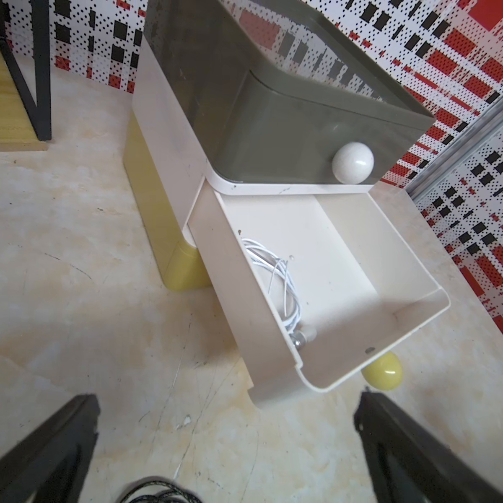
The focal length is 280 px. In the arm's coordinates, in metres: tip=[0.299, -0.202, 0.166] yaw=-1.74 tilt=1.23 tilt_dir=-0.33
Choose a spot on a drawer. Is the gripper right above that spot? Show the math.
Drawer: pixel (369, 294)
Going straight down, the gripper lands at: (137, 465)
Gap right in the picture ≈ 0.202 m
Gap up in the picture ≈ 0.141 m
Picture right, in the arm's axes = (cos(yaw), sin(yaw)) = (cos(-1.74), sin(-1.74)) = (-0.168, -0.986)
Picture up, in the arm's axes = (-sin(yaw), cos(yaw)) = (0.986, -0.168)
Move = gap right · picture right + gap up · picture up = 0.202 · (-0.168, -0.986) + 0.141 · (0.986, -0.168) = (0.105, -0.223) m
New position = tip + move = (0.299, -0.202) + (0.105, -0.223) = (0.404, -0.425) m
Distance to move = √(0.105² + (-0.223)²) = 0.246 m
Lined up (within 0.02 m)? 0.246 ≥ 0.02, so no
